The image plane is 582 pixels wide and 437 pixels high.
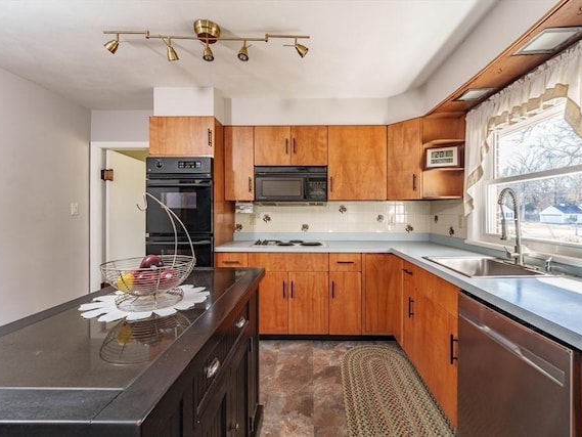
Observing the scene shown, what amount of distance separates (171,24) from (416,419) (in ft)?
9.04

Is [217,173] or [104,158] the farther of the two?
[104,158]

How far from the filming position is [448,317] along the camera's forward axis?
1533 millimetres

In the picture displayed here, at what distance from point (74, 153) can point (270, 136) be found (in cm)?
208

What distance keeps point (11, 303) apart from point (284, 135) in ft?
9.03

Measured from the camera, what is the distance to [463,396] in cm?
135

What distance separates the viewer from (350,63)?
218 cm

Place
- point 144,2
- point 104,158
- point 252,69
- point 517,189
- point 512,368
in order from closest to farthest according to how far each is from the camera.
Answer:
point 512,368 → point 144,2 → point 517,189 → point 252,69 → point 104,158

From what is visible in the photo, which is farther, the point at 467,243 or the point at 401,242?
the point at 401,242

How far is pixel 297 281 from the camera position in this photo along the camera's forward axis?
258 centimetres

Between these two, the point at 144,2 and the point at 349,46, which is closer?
the point at 144,2

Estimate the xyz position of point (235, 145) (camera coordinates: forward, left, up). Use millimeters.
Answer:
(2852, 549, 725)

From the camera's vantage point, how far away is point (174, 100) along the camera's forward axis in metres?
2.65

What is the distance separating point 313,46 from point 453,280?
1723 millimetres

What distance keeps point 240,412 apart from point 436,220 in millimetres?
2495

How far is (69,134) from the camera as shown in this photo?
9.75 ft

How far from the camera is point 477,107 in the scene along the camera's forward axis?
7.15ft

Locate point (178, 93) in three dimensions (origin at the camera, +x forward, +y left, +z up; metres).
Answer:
(2.65, 1.03, 1.15)

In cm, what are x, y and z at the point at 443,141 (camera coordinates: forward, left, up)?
(242, -132, 66)

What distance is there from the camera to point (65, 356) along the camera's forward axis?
2.10ft

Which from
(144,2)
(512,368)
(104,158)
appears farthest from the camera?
(104,158)

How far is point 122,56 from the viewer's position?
2.14 meters

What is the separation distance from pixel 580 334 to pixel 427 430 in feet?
3.79
